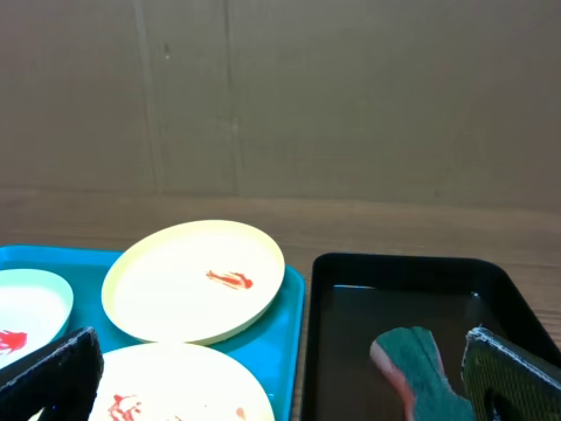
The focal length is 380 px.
The point at (436, 89) vs the point at (97, 378): is the first one farther from the camera? (yes/no)
Yes
closer to camera: the point at (85, 159) or the point at (73, 34)?
The point at (73, 34) is closer.
I want to know how far the point at (422, 337) is from the camera.
0.304 meters from the camera.
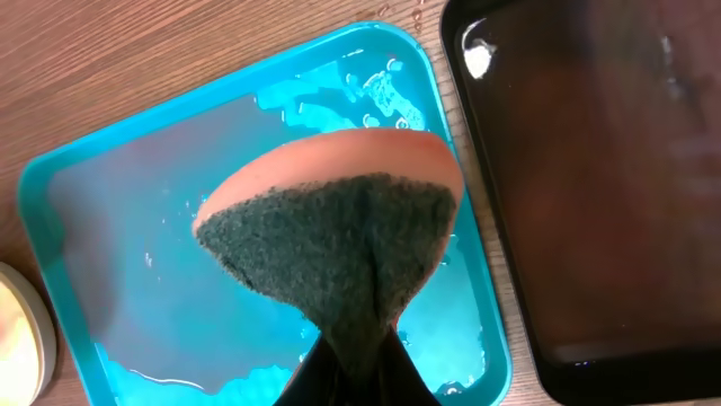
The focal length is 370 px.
The point at (126, 106) vs the point at (427, 87): is the first one farther from the camera? (yes/no)
Yes
closer to camera: the point at (445, 103) or the point at (163, 108)?
The point at (445, 103) is closer.
I want to know how far the point at (657, 314) is from the camera.
0.242 meters from the camera.
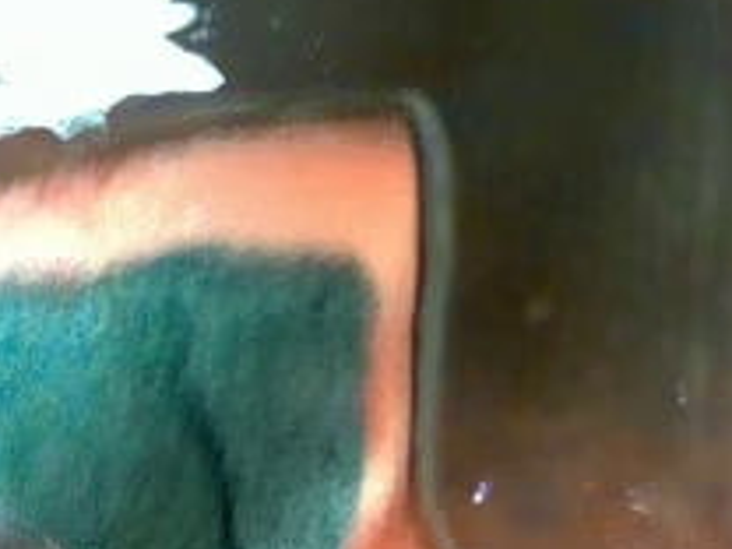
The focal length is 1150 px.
I want to know how far the point at (540, 431) is from the camera.
0.117 meters from the camera.
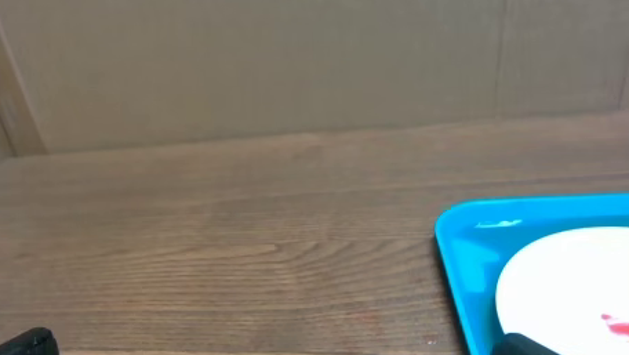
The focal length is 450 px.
I want to know how far the point at (442, 86) is from the camera.
0.580 meters from the camera.
